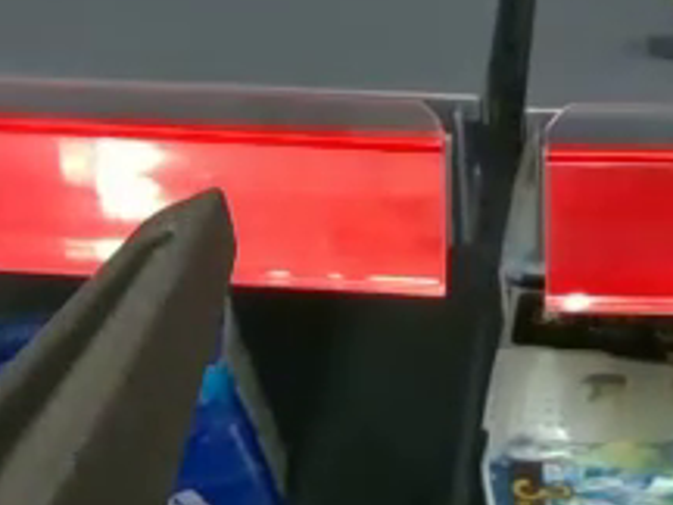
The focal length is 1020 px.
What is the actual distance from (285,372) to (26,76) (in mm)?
460

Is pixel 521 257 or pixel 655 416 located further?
pixel 655 416

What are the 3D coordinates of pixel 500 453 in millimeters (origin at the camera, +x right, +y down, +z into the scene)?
(68, 84, 419)

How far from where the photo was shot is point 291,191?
24.6 cm

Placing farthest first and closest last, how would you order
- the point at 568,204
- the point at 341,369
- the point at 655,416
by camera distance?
1. the point at 341,369
2. the point at 655,416
3. the point at 568,204

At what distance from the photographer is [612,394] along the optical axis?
0.419m

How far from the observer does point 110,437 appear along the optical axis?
9.4 centimetres

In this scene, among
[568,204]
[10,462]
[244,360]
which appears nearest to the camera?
[10,462]

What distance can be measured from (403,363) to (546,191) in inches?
18.55

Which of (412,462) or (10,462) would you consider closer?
(10,462)

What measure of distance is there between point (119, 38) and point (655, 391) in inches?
10.37

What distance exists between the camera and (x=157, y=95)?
25.4cm

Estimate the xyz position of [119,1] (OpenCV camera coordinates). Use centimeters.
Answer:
(-5.5, -6.5, 28.1)

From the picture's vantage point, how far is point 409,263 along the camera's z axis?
0.243 metres

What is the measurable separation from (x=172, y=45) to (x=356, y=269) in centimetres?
7.3

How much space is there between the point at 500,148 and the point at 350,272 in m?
0.047

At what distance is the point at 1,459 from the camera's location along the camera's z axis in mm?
90

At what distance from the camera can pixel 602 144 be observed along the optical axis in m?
0.226

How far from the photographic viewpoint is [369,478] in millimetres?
646

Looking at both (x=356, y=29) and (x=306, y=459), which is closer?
(x=356, y=29)

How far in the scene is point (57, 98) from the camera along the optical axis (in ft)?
0.857

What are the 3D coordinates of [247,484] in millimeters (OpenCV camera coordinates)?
(-49, 136, 616)

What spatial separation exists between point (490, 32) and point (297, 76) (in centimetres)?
4.8
